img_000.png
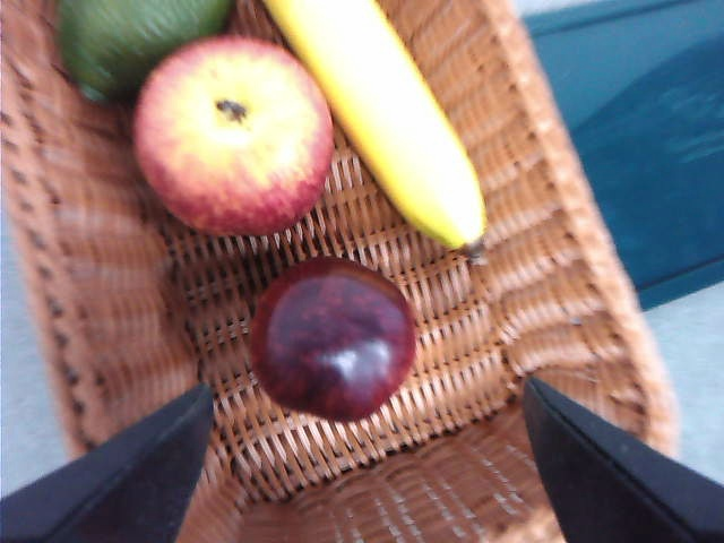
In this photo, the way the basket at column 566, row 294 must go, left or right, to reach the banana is left.
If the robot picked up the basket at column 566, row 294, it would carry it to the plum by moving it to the left in the frame.
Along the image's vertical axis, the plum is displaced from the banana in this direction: down.
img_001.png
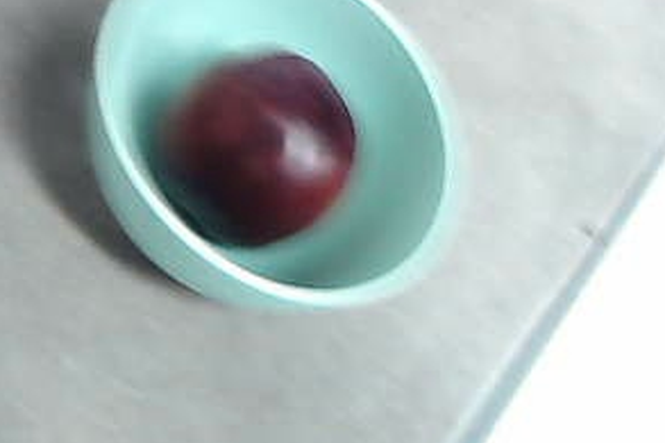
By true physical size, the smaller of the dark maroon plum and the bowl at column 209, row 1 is the dark maroon plum.
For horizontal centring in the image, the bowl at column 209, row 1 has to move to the right.
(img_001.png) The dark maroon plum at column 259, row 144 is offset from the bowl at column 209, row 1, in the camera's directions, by 0.017m to the right, 0.051m down and 0.033m back.
